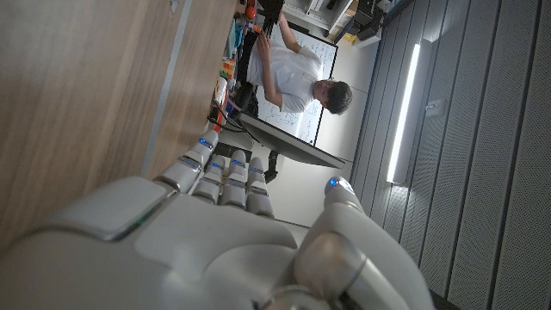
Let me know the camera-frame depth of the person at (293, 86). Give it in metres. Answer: 1.357 metres, roughly.
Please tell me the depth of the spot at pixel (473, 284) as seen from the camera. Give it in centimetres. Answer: 109.2 centimetres, roughly.
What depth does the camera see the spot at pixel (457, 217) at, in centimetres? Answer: 125.1 centimetres from the camera.
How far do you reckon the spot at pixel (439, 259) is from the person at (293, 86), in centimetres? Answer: My estimate is 147.9 centimetres.
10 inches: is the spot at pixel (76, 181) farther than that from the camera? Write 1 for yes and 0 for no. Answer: 0
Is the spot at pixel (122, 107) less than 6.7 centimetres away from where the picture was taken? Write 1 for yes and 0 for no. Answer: 0
